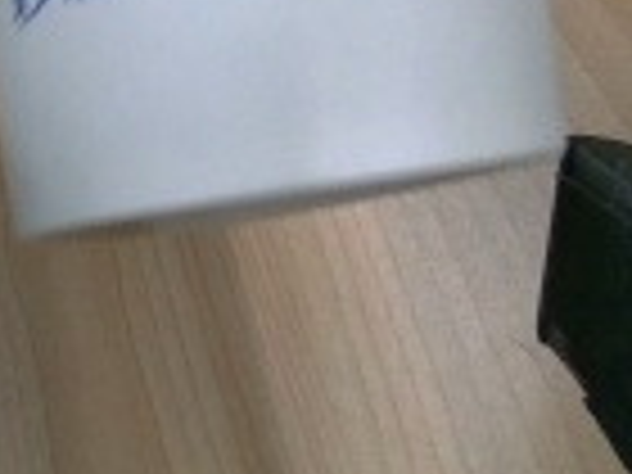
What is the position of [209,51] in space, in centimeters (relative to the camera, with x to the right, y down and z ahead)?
(-1.0, -1.7, 8.6)

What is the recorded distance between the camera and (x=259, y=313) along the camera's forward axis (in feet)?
0.635

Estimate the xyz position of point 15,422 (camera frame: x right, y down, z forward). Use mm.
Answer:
(-57, 35, 183)

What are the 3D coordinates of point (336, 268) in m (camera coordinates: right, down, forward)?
(0.003, 0.006, 0.198)

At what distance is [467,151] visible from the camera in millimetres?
93

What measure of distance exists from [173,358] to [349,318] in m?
0.035

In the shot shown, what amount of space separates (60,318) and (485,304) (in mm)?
82

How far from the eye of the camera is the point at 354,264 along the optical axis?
0.652 ft

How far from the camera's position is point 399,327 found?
19.3cm

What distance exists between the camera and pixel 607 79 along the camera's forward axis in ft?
0.720

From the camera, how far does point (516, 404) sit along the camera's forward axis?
18.7cm

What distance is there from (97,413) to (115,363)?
0.010 m

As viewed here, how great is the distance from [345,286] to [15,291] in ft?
0.217

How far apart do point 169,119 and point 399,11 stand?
23 millimetres

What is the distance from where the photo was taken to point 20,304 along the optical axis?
0.634 ft

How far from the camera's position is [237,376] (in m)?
0.188

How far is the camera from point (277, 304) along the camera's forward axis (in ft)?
0.638
